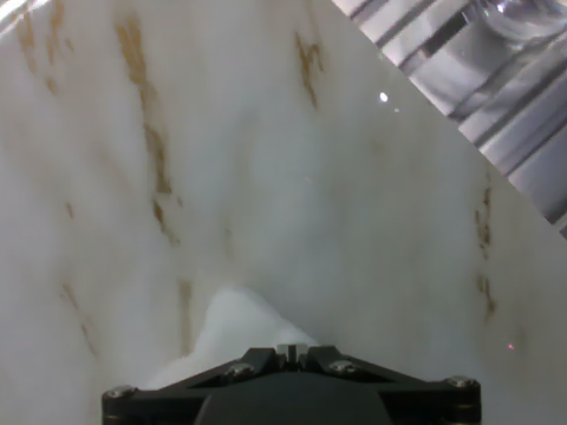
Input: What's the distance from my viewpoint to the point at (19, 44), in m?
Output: approximately 0.297m
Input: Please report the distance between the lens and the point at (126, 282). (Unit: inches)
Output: approximately 11.6in
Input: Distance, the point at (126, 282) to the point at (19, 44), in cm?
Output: approximately 14.3cm
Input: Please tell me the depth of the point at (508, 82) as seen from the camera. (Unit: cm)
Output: approximately 29.8cm
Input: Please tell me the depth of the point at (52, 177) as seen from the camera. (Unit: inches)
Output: approximately 11.7in
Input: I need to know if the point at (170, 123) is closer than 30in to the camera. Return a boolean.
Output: true
